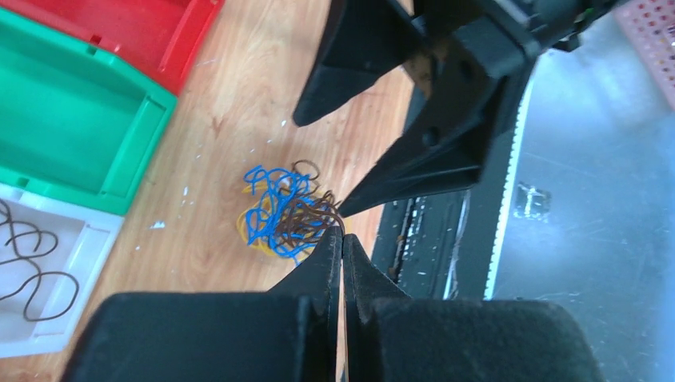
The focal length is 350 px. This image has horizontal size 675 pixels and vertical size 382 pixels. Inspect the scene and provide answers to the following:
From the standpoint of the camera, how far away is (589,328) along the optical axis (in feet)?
1.501

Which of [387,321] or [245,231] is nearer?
[387,321]

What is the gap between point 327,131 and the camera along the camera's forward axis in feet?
1.302

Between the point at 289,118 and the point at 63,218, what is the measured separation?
0.778 feet

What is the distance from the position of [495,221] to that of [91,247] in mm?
436

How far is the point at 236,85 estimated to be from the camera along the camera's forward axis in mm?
376

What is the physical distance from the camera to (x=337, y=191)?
0.392m

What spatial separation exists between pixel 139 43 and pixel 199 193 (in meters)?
0.164

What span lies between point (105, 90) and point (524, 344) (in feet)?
1.337

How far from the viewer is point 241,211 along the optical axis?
0.366 meters

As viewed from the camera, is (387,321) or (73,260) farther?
(73,260)

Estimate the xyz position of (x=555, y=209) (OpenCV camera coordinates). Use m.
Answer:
(0.298, 0.026, 0.463)

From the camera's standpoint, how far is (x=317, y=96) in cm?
21.0

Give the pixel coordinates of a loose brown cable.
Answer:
[40,274]

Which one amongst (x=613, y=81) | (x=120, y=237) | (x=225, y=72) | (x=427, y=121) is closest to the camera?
(x=427, y=121)

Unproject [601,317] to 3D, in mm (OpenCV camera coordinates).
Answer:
(366, 176, 465)

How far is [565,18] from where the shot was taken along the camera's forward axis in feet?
0.467

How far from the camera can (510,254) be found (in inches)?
17.26
